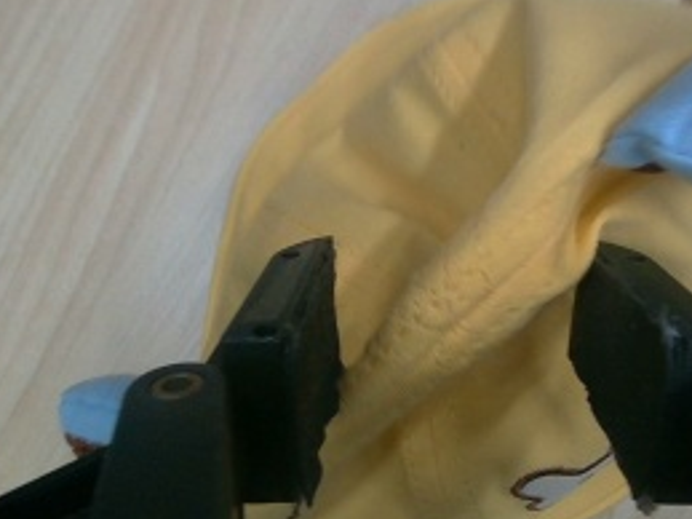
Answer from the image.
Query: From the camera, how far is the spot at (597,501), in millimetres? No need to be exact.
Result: 193 mm
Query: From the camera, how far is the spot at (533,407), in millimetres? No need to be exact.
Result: 115 mm
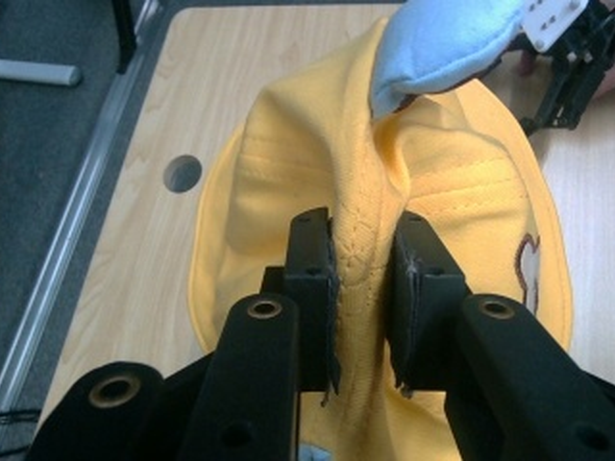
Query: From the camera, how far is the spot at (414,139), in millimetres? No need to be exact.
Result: 114 mm
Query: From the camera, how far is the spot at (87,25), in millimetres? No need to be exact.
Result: 1513 mm
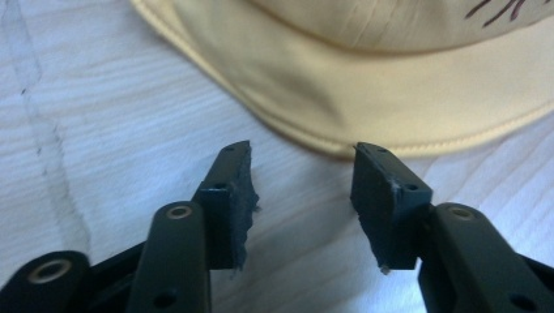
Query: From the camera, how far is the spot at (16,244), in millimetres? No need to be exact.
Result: 102 mm
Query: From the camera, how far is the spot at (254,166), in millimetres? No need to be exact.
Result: 113 mm
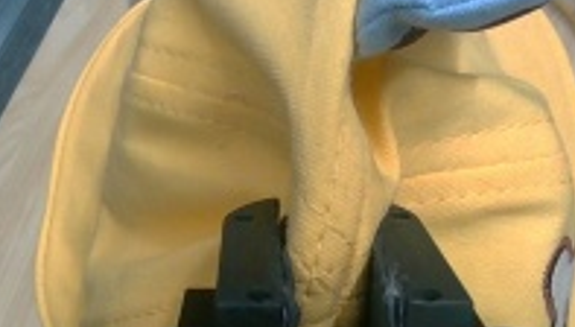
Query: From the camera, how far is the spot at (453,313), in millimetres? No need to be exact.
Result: 79 mm
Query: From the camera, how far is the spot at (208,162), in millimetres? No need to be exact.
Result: 137 mm
